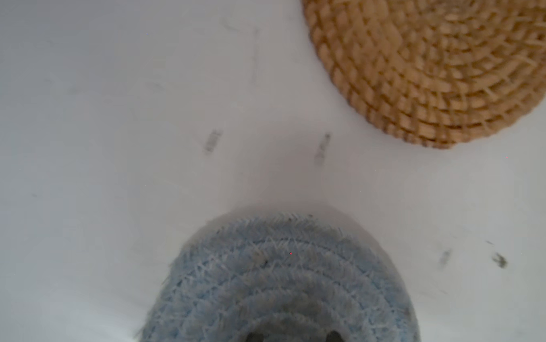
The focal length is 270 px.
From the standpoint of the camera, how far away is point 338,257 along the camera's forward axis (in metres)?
0.096

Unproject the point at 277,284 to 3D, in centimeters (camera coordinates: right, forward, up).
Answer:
(0.2, 9.5, -3.8)

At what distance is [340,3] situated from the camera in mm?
95

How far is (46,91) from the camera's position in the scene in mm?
99

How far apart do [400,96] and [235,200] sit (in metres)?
0.069

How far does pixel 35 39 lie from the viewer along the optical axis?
9.8 centimetres

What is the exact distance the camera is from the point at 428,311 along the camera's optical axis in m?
0.100

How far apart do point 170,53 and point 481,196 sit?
126mm

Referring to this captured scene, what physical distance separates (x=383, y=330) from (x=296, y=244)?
4.5 centimetres

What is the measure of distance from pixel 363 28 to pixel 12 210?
0.438 feet

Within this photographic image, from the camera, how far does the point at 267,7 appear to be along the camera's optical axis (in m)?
0.099

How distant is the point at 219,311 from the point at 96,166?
0.208 feet

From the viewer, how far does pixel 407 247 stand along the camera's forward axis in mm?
100

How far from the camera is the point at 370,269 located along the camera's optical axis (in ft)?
0.317

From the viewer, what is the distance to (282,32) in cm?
9.9

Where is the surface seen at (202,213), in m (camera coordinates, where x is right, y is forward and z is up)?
(-0.025, 0.099, -0.015)

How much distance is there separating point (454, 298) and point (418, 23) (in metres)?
0.099

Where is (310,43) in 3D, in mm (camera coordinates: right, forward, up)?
(14, 99, 42)
